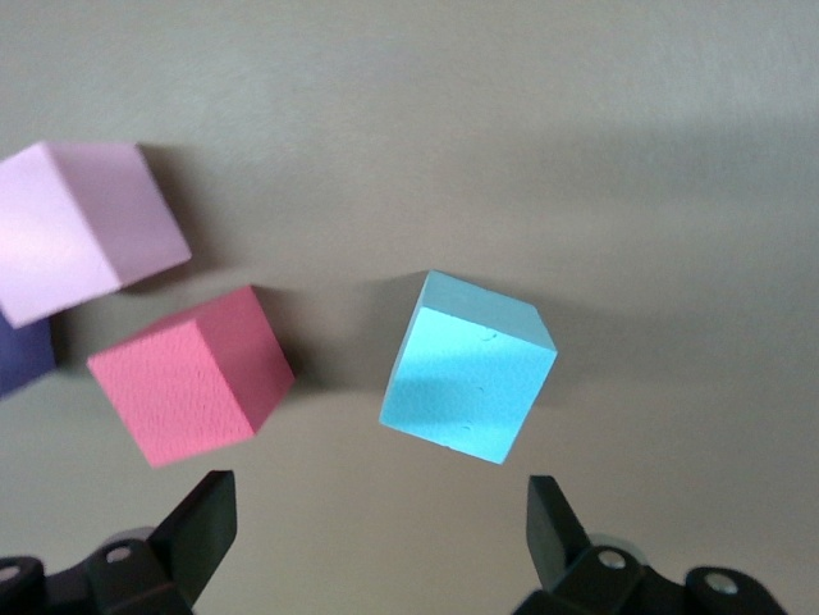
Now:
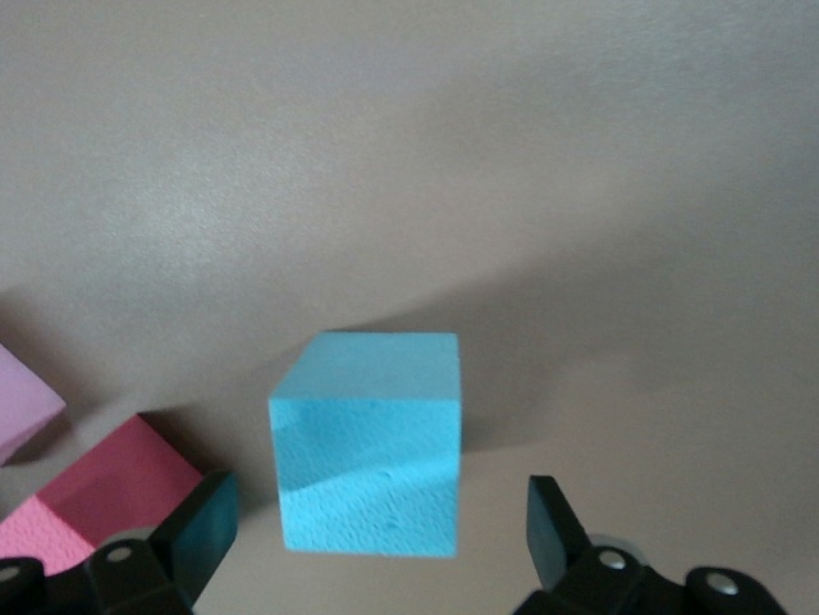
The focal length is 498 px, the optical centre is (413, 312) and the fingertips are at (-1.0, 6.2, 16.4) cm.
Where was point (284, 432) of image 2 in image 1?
[422, 334]
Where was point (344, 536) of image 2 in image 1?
[428, 425]
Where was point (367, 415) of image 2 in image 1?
[488, 341]
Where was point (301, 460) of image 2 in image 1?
[424, 359]
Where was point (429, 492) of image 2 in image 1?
[507, 412]
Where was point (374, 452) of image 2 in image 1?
[480, 370]
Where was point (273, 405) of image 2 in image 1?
[422, 311]
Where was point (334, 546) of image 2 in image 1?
[416, 430]
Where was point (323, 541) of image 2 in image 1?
[410, 424]
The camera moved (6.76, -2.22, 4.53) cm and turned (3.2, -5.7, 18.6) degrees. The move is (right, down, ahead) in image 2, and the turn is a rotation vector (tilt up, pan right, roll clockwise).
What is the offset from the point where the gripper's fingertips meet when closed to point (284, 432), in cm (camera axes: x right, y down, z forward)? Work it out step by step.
Match in image 1: (422, 334)
Lens distortion: small
Corrected for the turn = (422, 334) rotated by (-3.2, 5.7, -18.6) degrees = (482, 350)
Shift in x = 482 - 284 = 198 px
Pixels from centre = 482 - 413 = 69 px
Depth = (focal length · move right - pixels from centre · move ahead) / shift = (498 · 6.76 - 69 · 4.53) / 198 = (3366.48 - 312.57) / 198 = 3053.91 / 198 = 15.4 cm
Right of the camera = (x - centre x) · depth / focal length = (284 - 413) · 15.4 / 498 = -4.0 cm
Down from the camera = (y - centre y) · depth / focal length = (432 - 312) · 15.4 / 498 = 3.7 cm
From the fingertips = (right, down, depth) - fingertips = (-4.0, 3.7, 15.4) - (-1.0, 6.2, 16.4) = (-3.0, -2.5, -1.0) cm
Is that point where the fingertips would close? no
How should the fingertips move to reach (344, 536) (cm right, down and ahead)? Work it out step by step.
Match in image 1: (428, 425)
Lens distortion: small
Corrected for the turn = (428, 425) rotated by (-3.2, 5.7, -18.6) degrees = (518, 437)
Shift in x = 518 - 344 = 174 px
Pixels from centre = 518 - 413 = 105 px
Depth = (focal length · move right - pixels from centre · move ahead) / shift = (498 · 6.76 - 105 · 4.53) / 174 = (3366.48 - 475.65) / 174 = 2890.83 / 174 = 16.6 cm
Right of the camera = (x - centre x) · depth / focal length = (344 - 413) · 16.6 / 498 = -2.3 cm
Down from the camera = (y - centre y) · depth / focal length = (536 - 312) · 16.6 / 498 = 7.5 cm
From the fingertips = (right, down, depth) - fingertips = (-2.3, 7.5, 16.6) - (-1.0, 6.2, 16.4) = (-1.3, 1.3, 0.2) cm
Is that point where the fingertips would close? maybe
